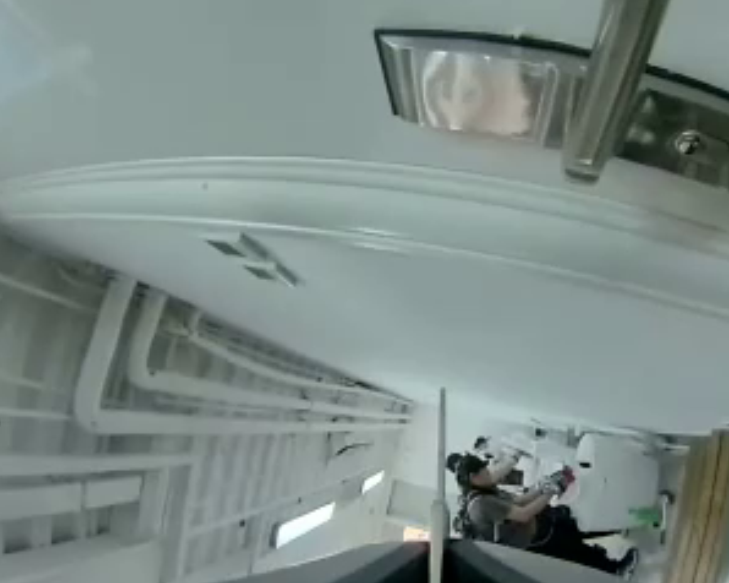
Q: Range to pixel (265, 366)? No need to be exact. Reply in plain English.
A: The image puts pixel (265, 366) at a depth of 1.95 m.
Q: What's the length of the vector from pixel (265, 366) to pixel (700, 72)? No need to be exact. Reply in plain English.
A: Taking depth into account, pixel (265, 366) and pixel (700, 72) are 2.01 m apart.
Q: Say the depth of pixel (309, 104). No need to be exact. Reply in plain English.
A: Pixel (309, 104) lies at roughly 0.28 m from the camera.
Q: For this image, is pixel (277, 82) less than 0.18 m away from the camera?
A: No.
